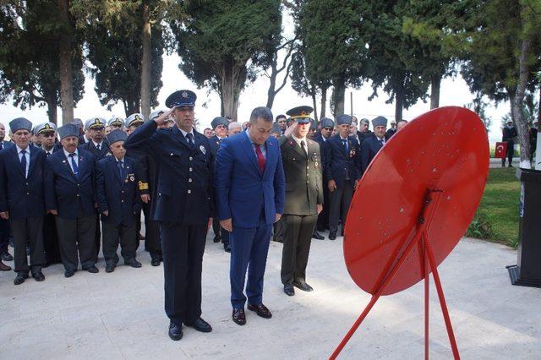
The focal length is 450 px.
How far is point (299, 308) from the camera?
4.32m

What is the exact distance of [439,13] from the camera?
19375 mm

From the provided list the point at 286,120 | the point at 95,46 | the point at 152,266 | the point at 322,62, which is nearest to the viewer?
the point at 152,266

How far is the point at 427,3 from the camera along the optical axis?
1984 centimetres

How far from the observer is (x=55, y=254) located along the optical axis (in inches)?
242

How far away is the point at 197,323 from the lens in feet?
12.6

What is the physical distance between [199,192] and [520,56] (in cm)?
1062

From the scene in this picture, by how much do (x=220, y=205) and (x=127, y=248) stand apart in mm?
2693

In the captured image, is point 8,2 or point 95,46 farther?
point 95,46

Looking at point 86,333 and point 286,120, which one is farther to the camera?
point 286,120

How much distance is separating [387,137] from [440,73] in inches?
527

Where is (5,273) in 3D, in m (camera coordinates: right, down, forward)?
(-3.36, 1.19, 5.67)

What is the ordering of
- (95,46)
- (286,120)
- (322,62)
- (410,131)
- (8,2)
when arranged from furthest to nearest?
(322,62) → (95,46) → (8,2) → (286,120) → (410,131)

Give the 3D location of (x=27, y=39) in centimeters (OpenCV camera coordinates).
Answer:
(-942, -546, 1733)

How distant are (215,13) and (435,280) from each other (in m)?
25.4

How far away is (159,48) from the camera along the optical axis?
30.4 metres

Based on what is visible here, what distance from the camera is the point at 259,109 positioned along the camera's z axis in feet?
12.8

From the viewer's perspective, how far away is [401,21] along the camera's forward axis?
21.2 m

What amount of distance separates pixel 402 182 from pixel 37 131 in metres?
5.54

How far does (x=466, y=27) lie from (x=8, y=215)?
42.5ft

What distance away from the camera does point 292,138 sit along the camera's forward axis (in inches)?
194

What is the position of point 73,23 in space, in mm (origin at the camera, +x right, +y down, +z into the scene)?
(-7923, -6321, 18016)

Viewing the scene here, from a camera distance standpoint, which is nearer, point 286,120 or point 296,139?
point 296,139
